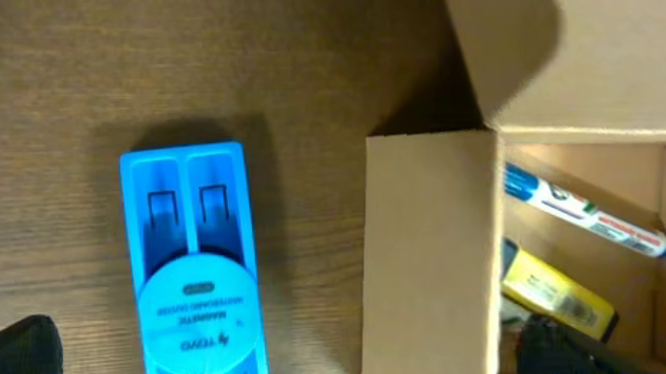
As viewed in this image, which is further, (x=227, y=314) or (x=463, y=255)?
(x=227, y=314)

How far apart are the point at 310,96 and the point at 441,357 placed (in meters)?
0.130

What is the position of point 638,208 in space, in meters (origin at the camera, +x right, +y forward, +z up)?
(0.180, 0.291, -0.012)

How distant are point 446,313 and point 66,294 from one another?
165 millimetres

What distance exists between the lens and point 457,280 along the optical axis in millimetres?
162

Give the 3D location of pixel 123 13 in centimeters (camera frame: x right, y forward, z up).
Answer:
(-9.4, 20.0, 7.8)

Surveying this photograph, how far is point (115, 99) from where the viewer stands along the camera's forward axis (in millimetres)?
202

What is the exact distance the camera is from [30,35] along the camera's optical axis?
18.9 centimetres

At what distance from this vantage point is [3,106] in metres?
0.188

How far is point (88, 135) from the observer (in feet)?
0.655

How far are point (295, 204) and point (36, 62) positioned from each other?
5.26 inches

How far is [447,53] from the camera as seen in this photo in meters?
0.248

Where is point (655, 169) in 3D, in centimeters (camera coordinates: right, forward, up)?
(19.2, 29.2, 1.1)

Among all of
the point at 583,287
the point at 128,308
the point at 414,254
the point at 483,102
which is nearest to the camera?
the point at 483,102

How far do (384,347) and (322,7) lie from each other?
0.165m

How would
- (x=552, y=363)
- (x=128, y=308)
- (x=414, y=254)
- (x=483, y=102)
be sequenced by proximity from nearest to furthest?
(x=552, y=363)
(x=483, y=102)
(x=414, y=254)
(x=128, y=308)

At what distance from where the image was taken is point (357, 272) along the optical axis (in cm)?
24.4

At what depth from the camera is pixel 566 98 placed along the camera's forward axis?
152 millimetres

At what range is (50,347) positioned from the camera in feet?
0.292

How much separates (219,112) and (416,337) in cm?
13.1

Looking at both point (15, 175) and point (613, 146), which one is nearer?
point (15, 175)

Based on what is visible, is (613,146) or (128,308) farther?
(613,146)

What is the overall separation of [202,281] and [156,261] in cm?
2.1
